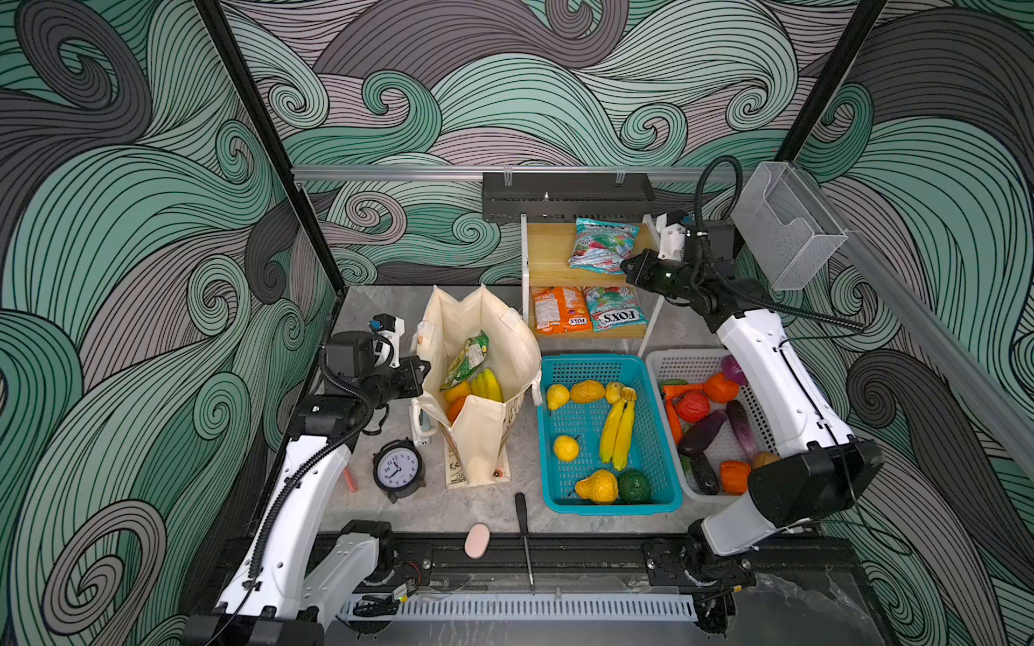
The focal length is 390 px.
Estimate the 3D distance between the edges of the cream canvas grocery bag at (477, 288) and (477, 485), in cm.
42.8
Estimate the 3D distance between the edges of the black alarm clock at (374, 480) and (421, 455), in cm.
10.8
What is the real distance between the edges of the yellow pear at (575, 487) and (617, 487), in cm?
8.5
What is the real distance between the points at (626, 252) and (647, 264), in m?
0.123
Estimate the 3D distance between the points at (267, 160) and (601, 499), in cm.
105.7
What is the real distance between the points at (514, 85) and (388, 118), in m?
0.295
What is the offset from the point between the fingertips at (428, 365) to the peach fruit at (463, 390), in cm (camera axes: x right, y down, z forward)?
4.6, 7.9, 18.0
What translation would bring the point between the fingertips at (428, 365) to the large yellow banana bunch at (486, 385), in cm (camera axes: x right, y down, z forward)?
10.2, 6.6, 16.8
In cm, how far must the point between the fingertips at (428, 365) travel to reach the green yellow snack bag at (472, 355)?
19.3
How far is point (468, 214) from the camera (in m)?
1.086
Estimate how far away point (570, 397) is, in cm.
95.1
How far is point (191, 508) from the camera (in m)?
0.700
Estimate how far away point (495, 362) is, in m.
0.967
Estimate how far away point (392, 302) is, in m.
1.198
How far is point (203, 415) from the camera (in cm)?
73.1
